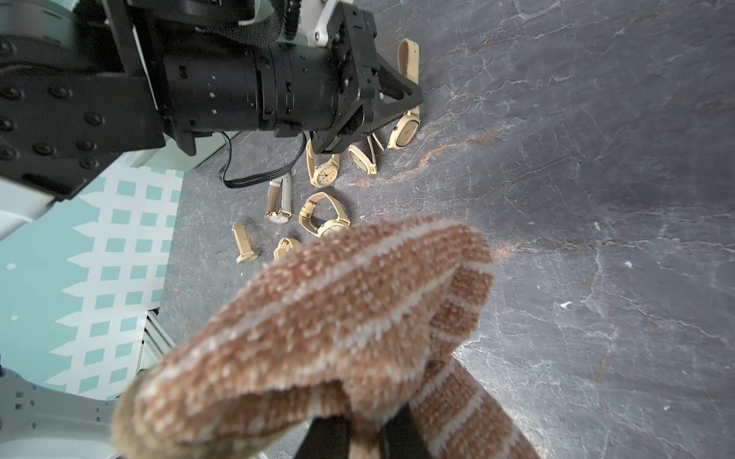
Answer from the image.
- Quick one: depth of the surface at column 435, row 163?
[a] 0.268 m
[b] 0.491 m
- a
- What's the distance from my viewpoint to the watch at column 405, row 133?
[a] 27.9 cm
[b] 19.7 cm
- a
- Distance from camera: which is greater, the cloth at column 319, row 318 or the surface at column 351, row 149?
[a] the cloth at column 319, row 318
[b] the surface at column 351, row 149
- b
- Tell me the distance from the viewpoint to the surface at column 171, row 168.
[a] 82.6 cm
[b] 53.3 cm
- b
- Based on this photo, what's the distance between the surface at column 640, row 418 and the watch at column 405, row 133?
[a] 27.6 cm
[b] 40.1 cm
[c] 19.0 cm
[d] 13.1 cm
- a
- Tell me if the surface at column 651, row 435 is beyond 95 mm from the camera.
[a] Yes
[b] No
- a
